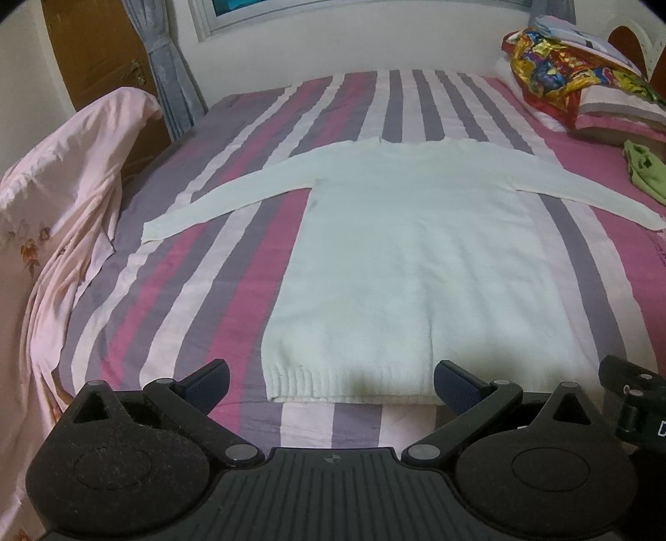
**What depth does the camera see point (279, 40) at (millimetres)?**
1102 mm.

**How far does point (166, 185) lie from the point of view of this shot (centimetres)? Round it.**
71 cm.

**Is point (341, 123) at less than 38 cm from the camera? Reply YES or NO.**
NO.

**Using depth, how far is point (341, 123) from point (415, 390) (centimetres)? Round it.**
73 cm.

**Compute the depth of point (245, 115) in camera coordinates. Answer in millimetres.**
1013 mm.

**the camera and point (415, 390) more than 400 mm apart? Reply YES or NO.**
NO.

